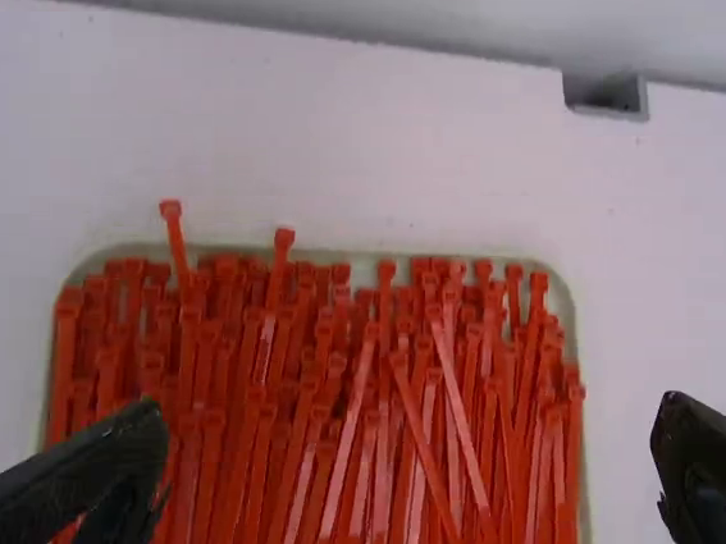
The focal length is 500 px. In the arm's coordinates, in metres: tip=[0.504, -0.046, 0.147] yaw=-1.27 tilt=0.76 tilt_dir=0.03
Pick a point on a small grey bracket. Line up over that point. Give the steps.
Small grey bracket: at (606, 91)
Spot straight below the gripper: (332, 397)
Offset right in the image ≈ 0.200 m
Offset up in the image ≈ 0.217 m
Image right, in the arm's axes = (cos(yaw), sin(yaw)) = (cos(-1.27), sin(-1.27)) = (0.296, -0.955)
Image up, in the arm's axes = (-sin(yaw), cos(yaw)) = (0.955, 0.296)
Move = offset right × image right + offset up × image up = 0.200 × (0.296, -0.955) + 0.217 × (0.955, 0.296) = (0.266, -0.127) m
Goal = tip + move = (0.504, -0.046) + (0.266, -0.127) = (0.770, -0.173) m
Distance to move = √(0.266² + (-0.127)²) = 0.295 m
Lined up before moving (within 0.02 m)? 0.295 ≥ 0.02, so no
